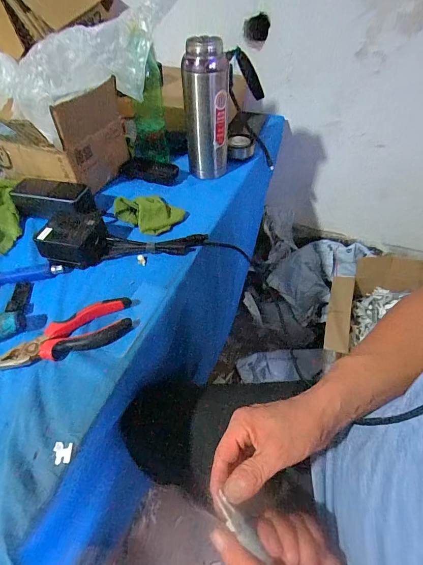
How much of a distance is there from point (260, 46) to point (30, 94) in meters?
0.56

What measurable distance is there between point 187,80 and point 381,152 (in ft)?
1.77

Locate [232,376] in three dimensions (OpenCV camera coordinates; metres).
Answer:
(0.065, 0.299, 1.011)

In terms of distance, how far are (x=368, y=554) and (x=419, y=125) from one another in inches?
32.65

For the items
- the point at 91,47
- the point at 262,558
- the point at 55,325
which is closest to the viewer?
the point at 262,558

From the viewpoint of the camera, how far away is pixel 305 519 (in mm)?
302

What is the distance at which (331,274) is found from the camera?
102.9 centimetres

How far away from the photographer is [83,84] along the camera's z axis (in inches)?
21.40

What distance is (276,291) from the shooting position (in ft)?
3.38

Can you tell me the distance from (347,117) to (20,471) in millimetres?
905

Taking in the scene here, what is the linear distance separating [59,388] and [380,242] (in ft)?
3.10

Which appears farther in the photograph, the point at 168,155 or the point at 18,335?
the point at 168,155

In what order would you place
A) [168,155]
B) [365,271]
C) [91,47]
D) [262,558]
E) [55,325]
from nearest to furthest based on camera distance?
[262,558]
[55,325]
[91,47]
[168,155]
[365,271]

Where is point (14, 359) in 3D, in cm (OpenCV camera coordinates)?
(-22.5, 8.8, 36.6)

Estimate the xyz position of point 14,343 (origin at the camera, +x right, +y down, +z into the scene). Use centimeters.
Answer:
(-24.0, 7.4, 39.0)

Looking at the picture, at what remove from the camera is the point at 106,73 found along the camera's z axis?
1.745 ft

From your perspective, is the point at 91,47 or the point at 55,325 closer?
the point at 55,325

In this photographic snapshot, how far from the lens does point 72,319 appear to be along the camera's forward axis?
0.39 meters

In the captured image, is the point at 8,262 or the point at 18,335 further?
the point at 8,262

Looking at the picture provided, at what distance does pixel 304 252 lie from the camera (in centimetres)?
100.9

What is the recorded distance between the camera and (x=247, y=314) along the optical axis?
1019 millimetres

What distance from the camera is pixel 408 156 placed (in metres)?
0.80

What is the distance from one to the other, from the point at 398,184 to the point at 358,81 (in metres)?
0.29
